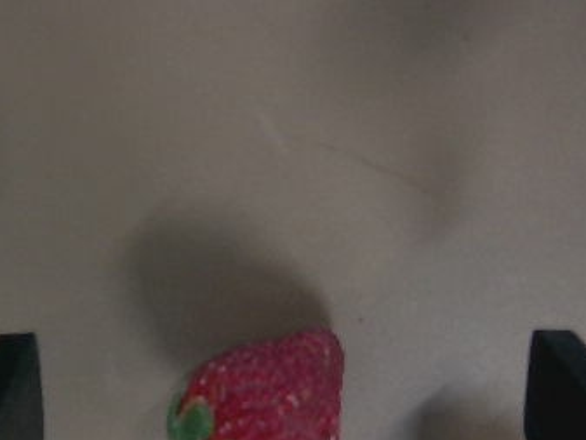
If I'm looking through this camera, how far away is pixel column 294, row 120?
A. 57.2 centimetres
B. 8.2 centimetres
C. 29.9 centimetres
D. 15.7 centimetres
D
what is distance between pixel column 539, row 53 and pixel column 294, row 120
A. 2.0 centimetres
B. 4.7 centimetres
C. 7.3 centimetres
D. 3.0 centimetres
B
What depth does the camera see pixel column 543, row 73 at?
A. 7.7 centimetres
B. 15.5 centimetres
B
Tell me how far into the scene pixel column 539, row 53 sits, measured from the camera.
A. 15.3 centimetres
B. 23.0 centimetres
A
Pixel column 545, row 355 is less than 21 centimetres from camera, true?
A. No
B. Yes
B
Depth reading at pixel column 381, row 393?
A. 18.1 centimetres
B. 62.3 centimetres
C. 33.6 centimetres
A
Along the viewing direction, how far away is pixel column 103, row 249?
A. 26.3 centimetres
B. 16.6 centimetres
B
